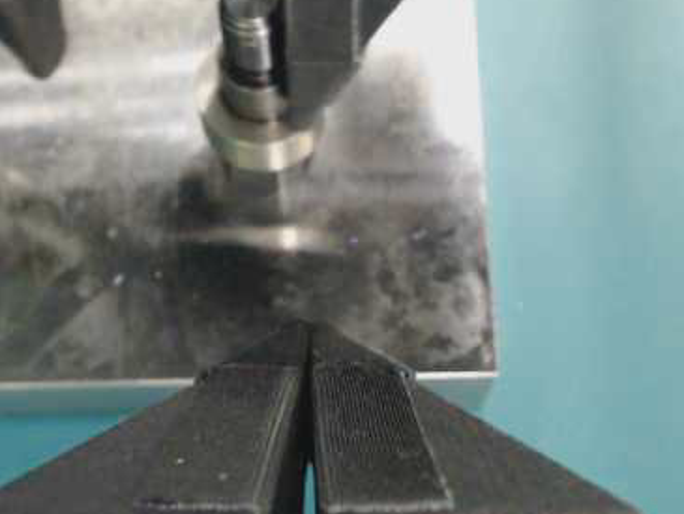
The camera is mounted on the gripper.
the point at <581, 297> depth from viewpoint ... 25.7 cm
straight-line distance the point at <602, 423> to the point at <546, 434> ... 1.2 cm
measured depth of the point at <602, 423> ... 24.7 cm
